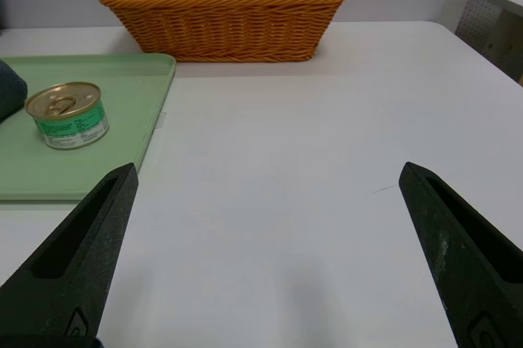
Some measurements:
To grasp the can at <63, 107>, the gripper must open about 6cm.
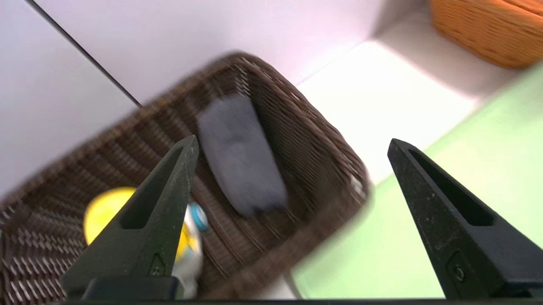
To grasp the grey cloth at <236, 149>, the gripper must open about 6cm.
